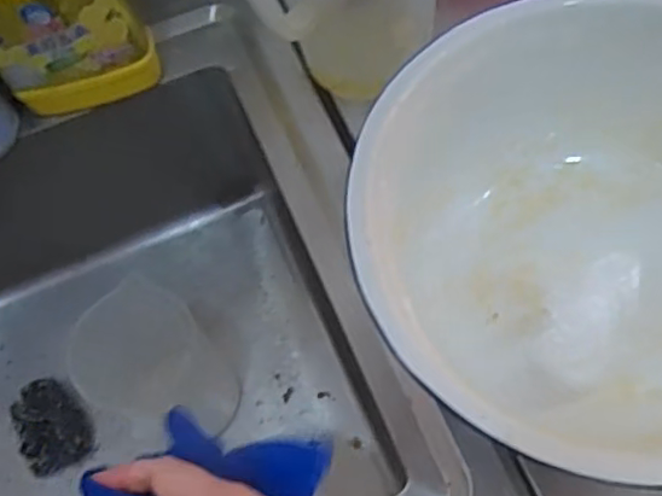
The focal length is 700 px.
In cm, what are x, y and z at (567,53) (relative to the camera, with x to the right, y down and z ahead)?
(20.6, -16.5, 61.2)

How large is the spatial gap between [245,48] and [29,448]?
53.7cm

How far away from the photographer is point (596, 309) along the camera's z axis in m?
0.527

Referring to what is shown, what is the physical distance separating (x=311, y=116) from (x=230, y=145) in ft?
0.986

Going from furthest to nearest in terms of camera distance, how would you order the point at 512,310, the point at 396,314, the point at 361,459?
the point at 361,459, the point at 512,310, the point at 396,314

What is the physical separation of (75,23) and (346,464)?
1.782 feet

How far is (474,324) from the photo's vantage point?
0.593 metres

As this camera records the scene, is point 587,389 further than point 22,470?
No

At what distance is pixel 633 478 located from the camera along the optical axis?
0.409 meters

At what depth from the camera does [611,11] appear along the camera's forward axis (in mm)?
584

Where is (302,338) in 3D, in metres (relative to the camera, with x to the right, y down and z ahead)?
(-0.033, 0.121, 0.913)

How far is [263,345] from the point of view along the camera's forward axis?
36.17 inches

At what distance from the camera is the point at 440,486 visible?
1.848 ft

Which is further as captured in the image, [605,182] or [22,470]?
[22,470]

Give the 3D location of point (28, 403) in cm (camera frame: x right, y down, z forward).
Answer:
(-36.5, 19.4, 88.0)

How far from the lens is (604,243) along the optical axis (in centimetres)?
65.0

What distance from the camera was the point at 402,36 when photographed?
2.426 feet

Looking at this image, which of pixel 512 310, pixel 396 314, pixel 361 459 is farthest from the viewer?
pixel 361 459

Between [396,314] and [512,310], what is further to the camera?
[512,310]

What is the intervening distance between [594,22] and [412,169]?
0.651 feet

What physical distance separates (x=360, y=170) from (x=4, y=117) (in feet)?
1.423

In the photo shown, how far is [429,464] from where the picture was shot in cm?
57.4

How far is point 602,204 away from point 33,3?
0.543m
